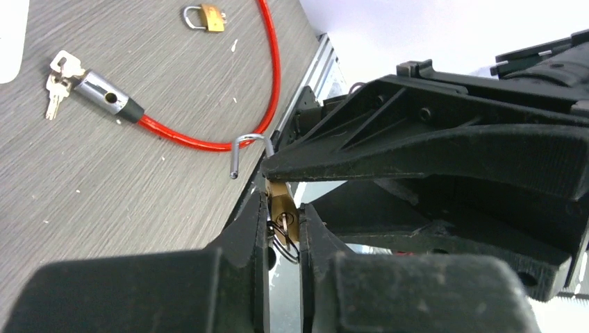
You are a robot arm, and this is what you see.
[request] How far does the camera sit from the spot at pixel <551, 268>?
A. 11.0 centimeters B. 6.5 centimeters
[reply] A. 11.0 centimeters
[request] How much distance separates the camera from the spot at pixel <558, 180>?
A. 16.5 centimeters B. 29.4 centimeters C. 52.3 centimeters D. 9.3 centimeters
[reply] D. 9.3 centimeters
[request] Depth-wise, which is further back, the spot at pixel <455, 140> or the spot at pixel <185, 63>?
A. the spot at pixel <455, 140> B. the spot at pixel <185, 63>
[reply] B. the spot at pixel <185, 63>
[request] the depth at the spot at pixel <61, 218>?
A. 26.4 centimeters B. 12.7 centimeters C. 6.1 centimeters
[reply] A. 26.4 centimeters
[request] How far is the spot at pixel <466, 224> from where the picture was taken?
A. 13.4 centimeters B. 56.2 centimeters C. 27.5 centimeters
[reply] A. 13.4 centimeters
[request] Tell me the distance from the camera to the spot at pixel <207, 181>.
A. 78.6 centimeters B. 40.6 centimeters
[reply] B. 40.6 centimeters
